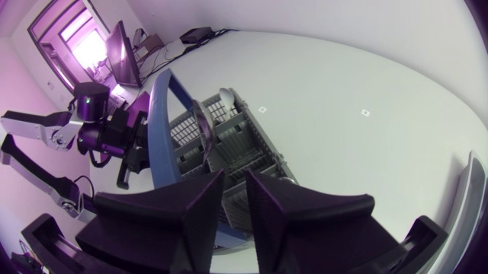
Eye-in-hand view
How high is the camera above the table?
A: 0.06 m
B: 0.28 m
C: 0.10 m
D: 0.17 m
B
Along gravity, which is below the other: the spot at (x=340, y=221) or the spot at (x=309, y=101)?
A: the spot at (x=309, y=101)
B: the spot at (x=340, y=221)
A
